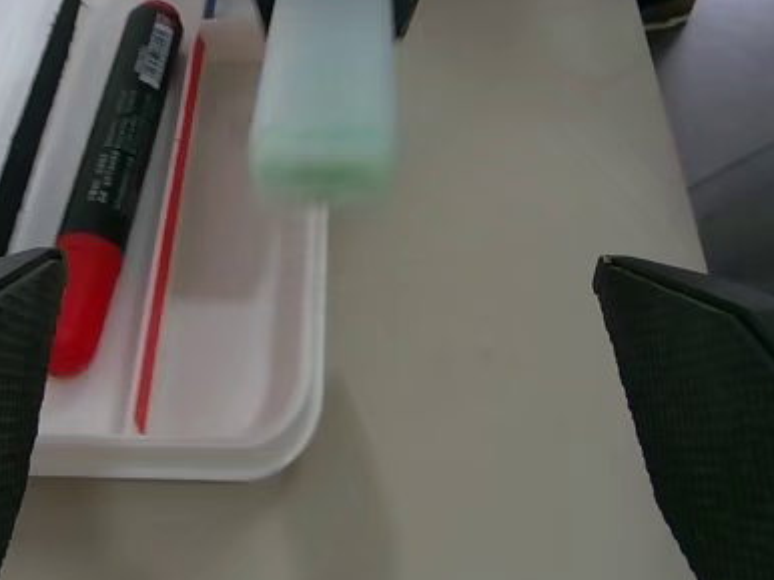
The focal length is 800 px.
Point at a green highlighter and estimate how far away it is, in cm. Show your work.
Pixel: (325, 69)
Endpoints: (265, 51), (394, 51)
Size in the image = 394 − 265 = 129 px
True size ≈ 2.6 cm
Depth = focal length × true size ÷ size in the image = 800 × 2.6 ÷ 129 = 16.1 cm
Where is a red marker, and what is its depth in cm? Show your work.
Pixel: (103, 181)
Endpoints: (74, 180), (138, 198)
Size in the image = √((138 − 74)² + (198 − 180)²) = 66 px
True size ≈ 1.7 cm
Depth = focal length × true size ÷ size in the image = 800 × 1.7 ÷ 66 = 20.6 cm
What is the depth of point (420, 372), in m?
0.180
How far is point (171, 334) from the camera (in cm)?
18.6
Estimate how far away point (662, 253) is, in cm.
19.3
